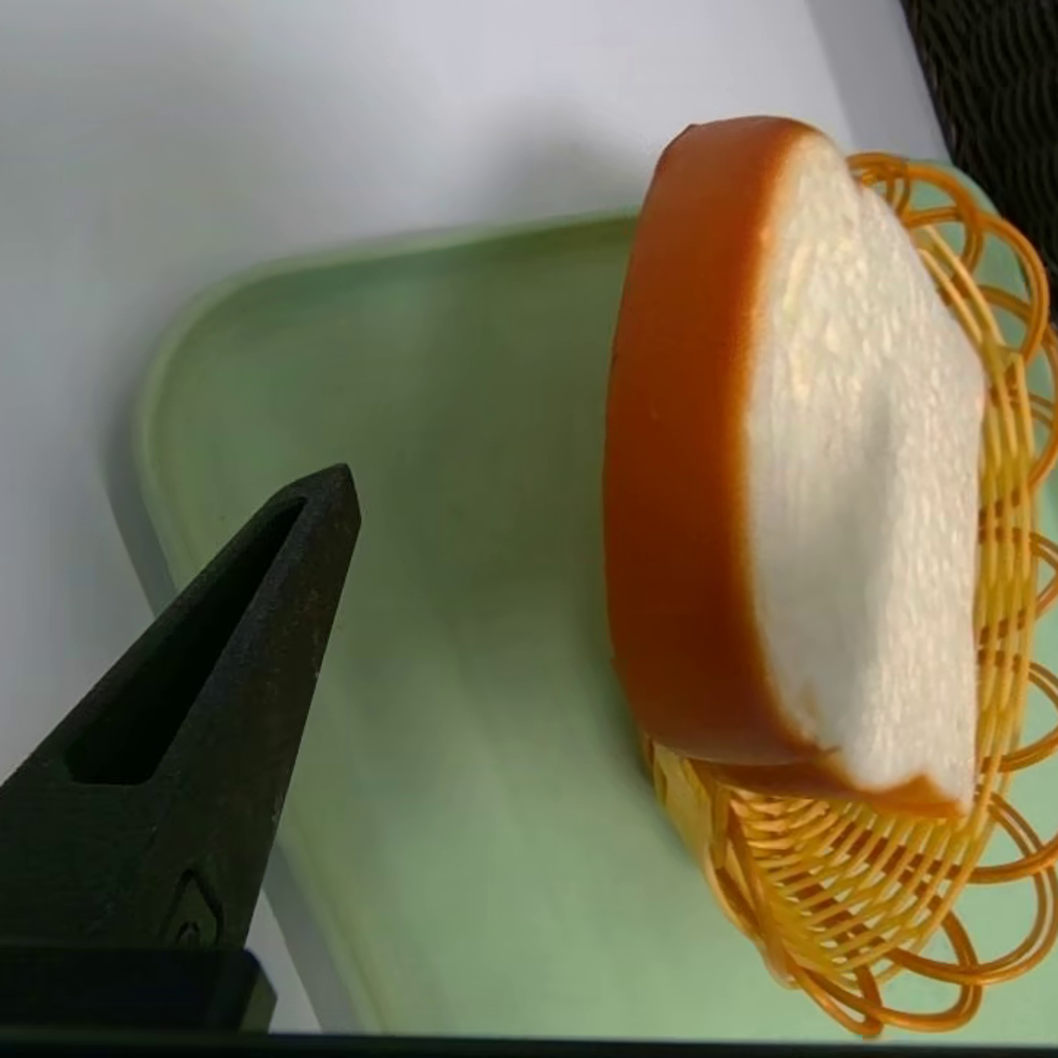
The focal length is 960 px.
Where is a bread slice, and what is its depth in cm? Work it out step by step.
Position in the image: (794, 379)
Edges: (786, 792), (802, 125)
Span in pixels = √((802 - 786)² + (792 - 125)²) = 667 px
True span ≈ 9.7 cm
Depth = focal length × true span / span in pixels = 960 × 9.7 / 667 = 14.0 cm
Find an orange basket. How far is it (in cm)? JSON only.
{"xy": [839, 876], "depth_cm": 21.2}
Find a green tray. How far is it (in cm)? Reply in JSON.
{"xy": [513, 913], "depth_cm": 19.1}
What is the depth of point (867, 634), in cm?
15.2
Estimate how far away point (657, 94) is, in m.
0.24
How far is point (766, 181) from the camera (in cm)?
12.9
